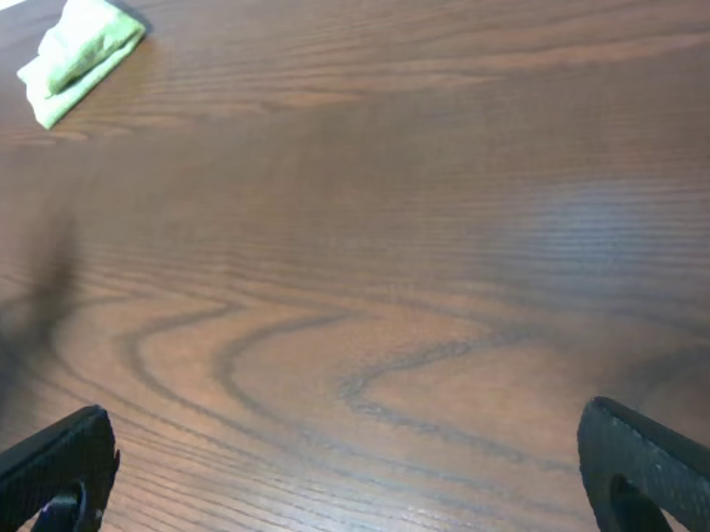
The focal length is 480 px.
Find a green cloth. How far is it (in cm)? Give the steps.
Position in the image: (95, 36)
Edge pixels: (48, 31), (98, 81)
Size in the image = sqrt((98 - 48)^2 + (81 - 31)^2) = 71 px
True size: about 8.8 cm
Depth = focal length * true size / size in the image = 480 * 8.8 / 71 = 59.5 cm
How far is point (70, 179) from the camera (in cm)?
51.0
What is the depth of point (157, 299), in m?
0.38
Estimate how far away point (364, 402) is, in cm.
27.4
